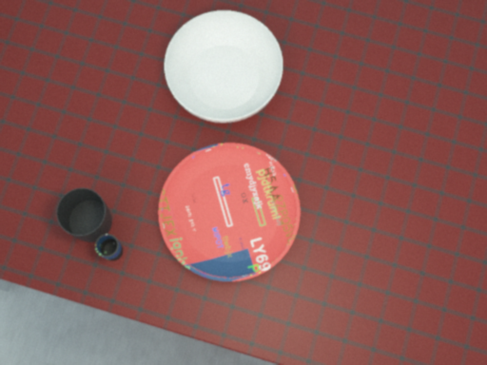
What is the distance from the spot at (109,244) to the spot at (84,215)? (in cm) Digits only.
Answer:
5.5
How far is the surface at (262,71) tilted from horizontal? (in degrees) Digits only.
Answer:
33
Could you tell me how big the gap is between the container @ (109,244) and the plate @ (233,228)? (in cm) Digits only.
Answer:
5.7
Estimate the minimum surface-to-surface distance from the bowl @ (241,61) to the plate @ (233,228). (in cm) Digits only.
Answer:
2.9
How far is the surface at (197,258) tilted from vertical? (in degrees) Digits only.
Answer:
66
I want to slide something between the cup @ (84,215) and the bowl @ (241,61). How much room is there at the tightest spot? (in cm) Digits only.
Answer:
16.8
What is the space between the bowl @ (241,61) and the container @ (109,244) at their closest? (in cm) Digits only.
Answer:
19.9
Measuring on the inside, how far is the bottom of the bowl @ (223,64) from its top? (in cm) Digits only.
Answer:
4.5
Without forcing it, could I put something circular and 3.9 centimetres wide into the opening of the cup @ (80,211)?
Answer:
yes
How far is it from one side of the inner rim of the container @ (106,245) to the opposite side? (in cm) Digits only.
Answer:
2.7
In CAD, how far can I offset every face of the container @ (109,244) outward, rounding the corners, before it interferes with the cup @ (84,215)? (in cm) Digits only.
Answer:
0.5
